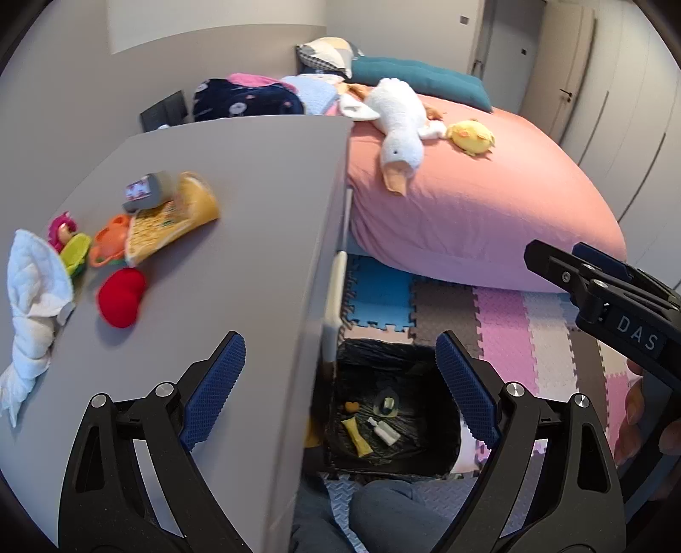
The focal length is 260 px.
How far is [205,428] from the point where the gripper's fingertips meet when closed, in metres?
0.079

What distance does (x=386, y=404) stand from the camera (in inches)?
29.25

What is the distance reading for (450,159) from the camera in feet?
2.828

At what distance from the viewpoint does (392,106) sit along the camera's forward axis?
871 millimetres

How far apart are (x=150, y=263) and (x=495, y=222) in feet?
3.086

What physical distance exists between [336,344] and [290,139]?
1.519 feet

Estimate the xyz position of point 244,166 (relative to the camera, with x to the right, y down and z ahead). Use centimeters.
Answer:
(-11.1, -12.0, 26.8)

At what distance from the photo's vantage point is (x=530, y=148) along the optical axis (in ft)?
3.631

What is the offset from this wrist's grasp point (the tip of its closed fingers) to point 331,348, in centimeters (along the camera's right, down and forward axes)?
(-2.5, 14.5, 46.7)

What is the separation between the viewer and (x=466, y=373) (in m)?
0.082

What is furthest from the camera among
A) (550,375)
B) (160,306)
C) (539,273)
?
(550,375)

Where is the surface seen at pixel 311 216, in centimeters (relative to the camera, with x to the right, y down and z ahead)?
(-2.6, -4.7, 21.8)

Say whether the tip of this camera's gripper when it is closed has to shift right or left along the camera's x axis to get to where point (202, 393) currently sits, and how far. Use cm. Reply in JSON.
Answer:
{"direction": "left", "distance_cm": 4.6}

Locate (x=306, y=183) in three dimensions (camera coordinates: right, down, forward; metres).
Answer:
(-0.035, -0.087, 0.247)

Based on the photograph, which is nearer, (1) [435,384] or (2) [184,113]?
(2) [184,113]

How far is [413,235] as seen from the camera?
876mm

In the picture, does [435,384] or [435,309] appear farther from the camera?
[435,309]

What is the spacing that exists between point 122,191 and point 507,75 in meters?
4.411

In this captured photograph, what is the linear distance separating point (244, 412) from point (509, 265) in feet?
3.556

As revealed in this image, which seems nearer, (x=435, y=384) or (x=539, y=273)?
(x=539, y=273)

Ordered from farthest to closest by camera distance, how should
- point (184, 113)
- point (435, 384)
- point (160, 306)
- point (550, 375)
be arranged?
point (550, 375)
point (435, 384)
point (184, 113)
point (160, 306)

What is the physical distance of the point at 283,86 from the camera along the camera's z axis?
543 millimetres

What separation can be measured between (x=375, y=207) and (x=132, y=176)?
0.678 m

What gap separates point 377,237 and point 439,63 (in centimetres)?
248.7

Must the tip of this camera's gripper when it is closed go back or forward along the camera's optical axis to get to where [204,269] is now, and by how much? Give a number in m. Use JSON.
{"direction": "forward", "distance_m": 0.048}

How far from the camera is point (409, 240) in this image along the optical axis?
89.6cm

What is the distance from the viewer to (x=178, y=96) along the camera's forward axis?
19.18 inches
